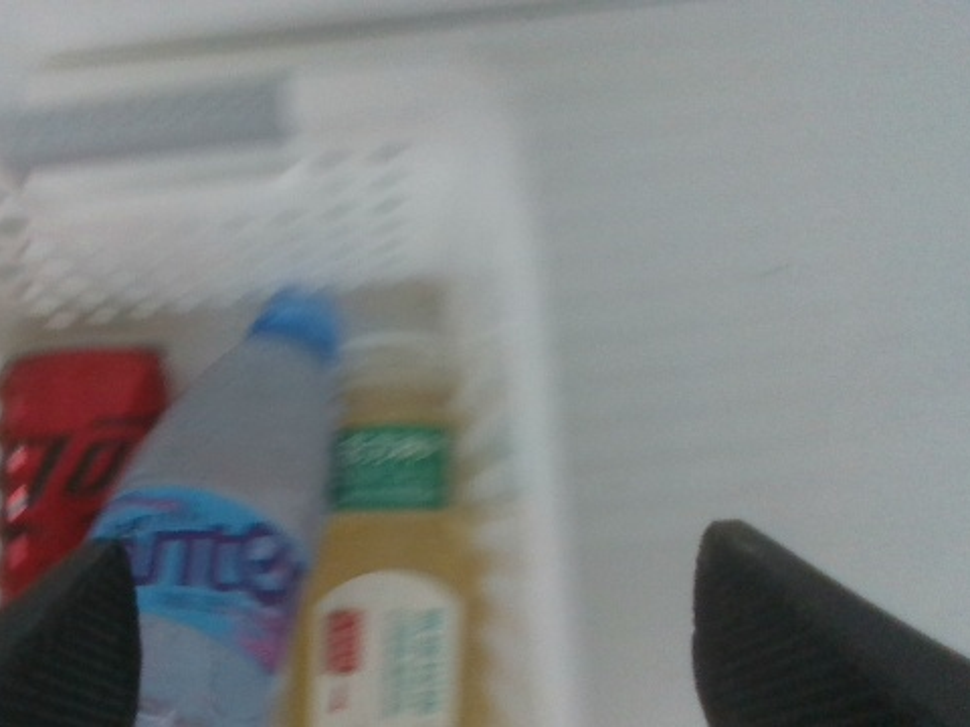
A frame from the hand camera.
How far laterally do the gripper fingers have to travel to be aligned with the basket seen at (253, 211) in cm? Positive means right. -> -4.1
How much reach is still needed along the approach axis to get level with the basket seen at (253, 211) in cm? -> 15.6
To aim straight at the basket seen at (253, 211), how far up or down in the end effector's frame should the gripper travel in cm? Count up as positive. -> 2.0
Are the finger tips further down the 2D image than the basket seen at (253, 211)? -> yes
